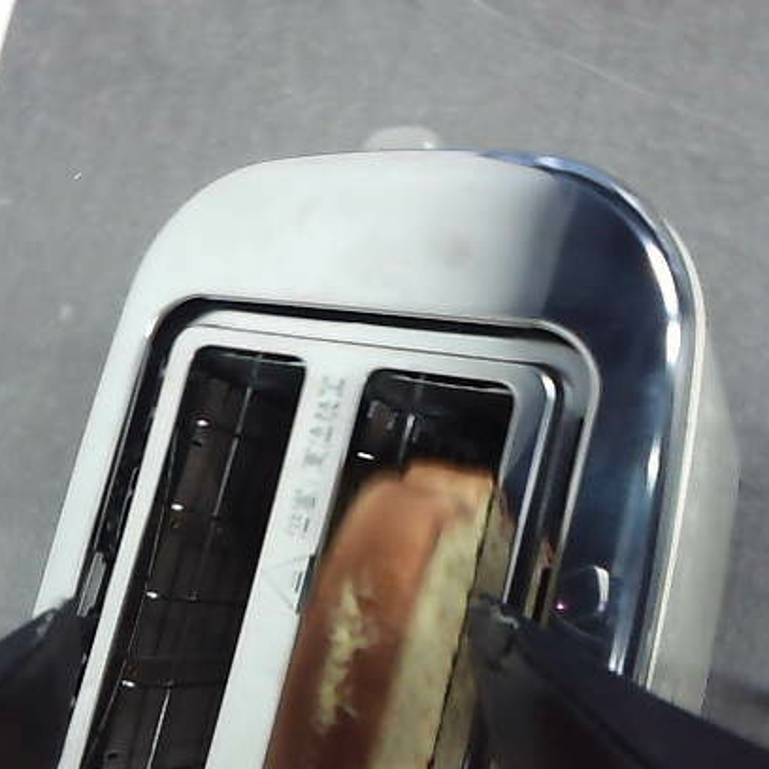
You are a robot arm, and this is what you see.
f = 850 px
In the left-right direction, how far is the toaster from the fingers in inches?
right: 0.6 in
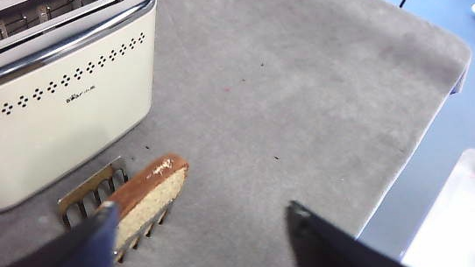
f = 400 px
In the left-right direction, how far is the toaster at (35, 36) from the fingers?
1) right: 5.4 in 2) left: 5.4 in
2
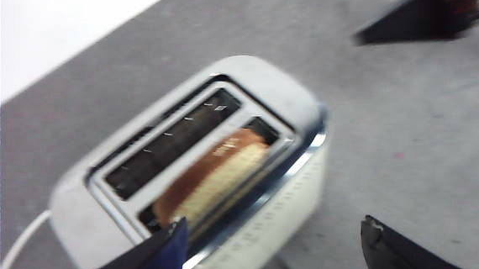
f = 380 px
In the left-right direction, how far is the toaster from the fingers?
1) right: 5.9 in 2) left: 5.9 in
2
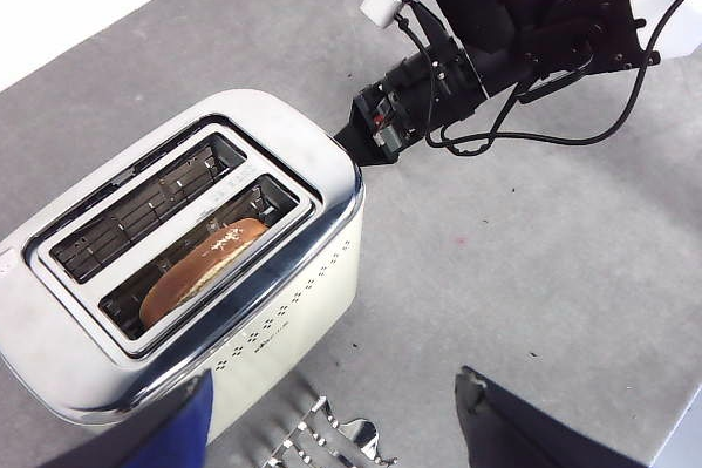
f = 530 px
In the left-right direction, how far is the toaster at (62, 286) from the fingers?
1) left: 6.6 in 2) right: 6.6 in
1
